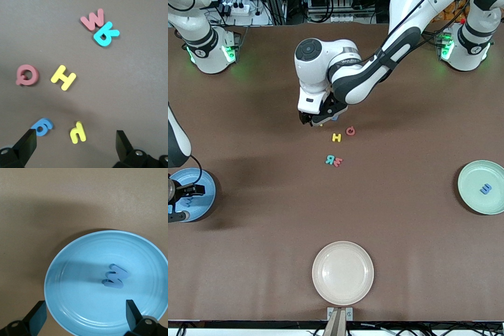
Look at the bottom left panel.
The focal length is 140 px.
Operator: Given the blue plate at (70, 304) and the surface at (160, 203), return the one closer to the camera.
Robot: the surface at (160, 203)
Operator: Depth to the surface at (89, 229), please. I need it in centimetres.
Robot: 20.0 centimetres
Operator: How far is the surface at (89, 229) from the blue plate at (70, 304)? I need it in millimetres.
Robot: 132 millimetres
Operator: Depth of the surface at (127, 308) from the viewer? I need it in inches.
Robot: 5.4 inches
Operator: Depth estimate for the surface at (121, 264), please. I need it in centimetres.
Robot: 20.9 centimetres
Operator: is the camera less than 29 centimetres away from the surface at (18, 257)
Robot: yes
